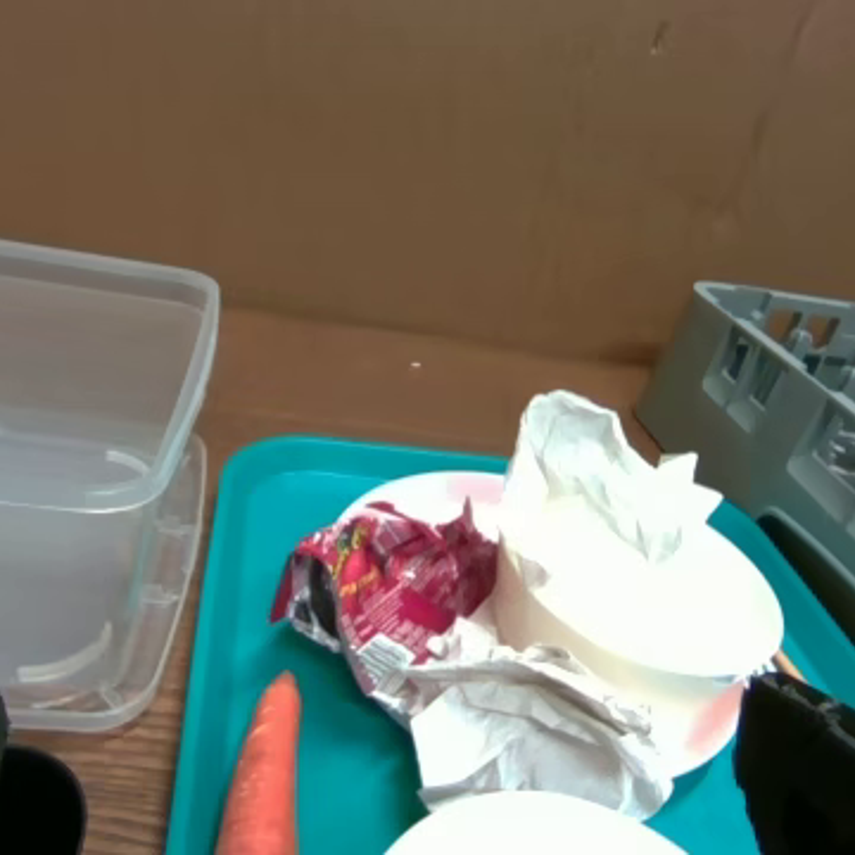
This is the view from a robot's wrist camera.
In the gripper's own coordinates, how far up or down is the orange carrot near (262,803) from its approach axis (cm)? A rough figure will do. down: 13
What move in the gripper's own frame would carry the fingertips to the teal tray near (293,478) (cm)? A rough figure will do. left: 4; down: 14; forward: 29
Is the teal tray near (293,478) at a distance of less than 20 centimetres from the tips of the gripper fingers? No.
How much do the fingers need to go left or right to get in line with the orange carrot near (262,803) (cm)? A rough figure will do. left: 3
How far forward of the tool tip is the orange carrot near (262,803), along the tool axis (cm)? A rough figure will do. 9
